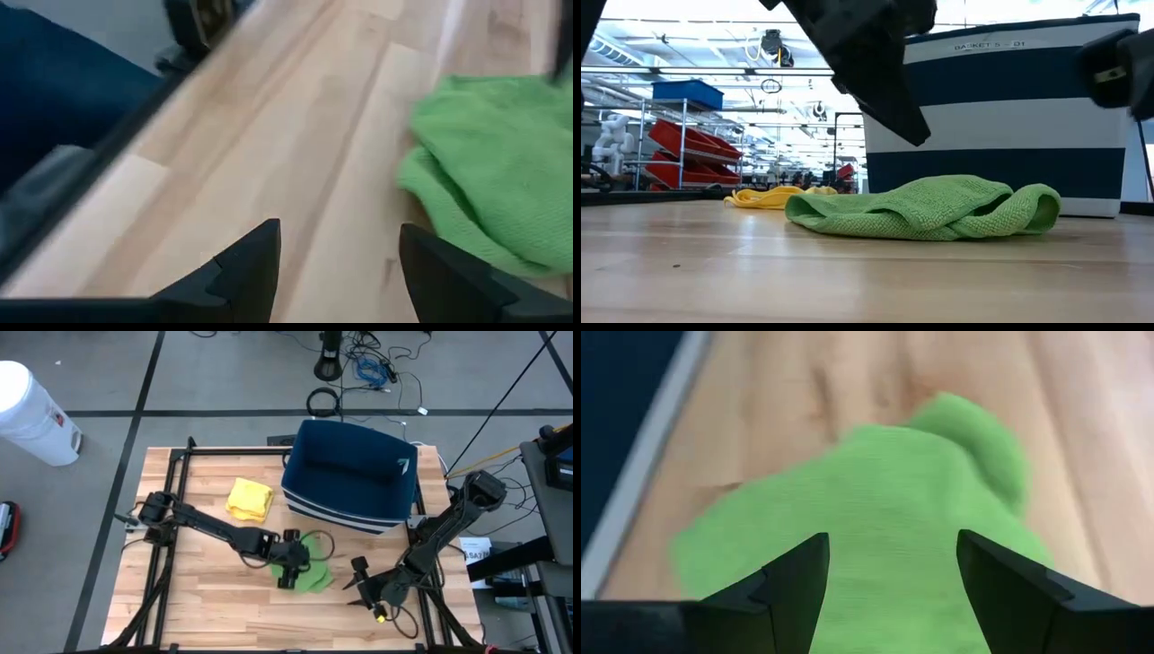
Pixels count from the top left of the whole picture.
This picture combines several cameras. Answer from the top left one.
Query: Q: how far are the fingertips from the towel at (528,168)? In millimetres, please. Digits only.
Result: 161
